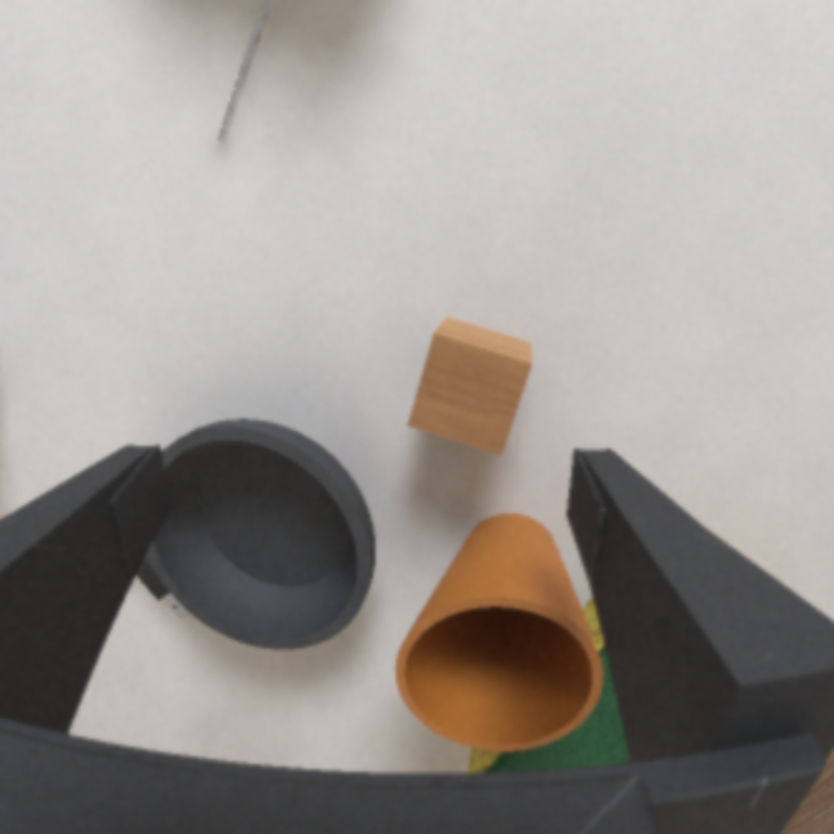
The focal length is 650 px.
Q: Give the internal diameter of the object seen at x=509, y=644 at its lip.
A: approximately 5 cm
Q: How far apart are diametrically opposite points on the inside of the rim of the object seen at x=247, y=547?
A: approximately 8 cm
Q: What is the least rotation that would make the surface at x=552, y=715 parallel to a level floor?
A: approximately 81°
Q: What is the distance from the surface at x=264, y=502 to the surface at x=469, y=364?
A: approximately 10 cm
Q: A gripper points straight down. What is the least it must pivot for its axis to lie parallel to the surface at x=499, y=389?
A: approximately 90°
